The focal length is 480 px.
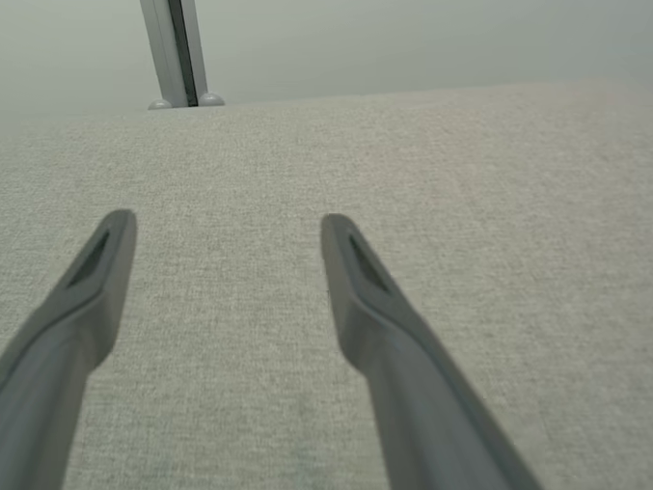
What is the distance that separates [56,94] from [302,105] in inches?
18.02

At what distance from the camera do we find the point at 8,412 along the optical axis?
59 millimetres

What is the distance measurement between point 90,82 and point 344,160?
1.664 feet

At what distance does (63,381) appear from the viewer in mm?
66

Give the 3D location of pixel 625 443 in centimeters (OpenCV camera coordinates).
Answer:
(9.5, 6.3, 17.5)

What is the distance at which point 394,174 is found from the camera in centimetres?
28.3

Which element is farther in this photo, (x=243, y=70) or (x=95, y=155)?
(x=243, y=70)

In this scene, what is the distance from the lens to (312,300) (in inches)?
8.25

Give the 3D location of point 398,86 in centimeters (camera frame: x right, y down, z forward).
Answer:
(10.0, -22.2, 67.3)

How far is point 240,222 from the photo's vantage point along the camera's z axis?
0.248 m

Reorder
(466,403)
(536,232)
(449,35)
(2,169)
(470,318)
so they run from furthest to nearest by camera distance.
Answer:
(449,35) > (2,169) > (536,232) > (470,318) > (466,403)

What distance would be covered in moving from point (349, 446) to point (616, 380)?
0.099m

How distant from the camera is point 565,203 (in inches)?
10.51

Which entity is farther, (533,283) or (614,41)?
(614,41)

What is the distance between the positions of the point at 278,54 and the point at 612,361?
558mm

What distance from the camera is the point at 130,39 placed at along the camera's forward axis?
58.8 cm

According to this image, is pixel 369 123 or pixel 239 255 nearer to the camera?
pixel 239 255

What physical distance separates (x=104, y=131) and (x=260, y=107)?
0.414 ft

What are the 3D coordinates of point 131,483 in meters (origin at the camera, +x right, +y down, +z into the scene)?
(-0.063, 0.078, 0.152)

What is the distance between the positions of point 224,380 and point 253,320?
0.096ft

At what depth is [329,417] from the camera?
17.3 cm

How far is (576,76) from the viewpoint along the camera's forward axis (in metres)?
0.682

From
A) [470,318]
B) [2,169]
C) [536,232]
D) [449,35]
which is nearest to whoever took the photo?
[470,318]
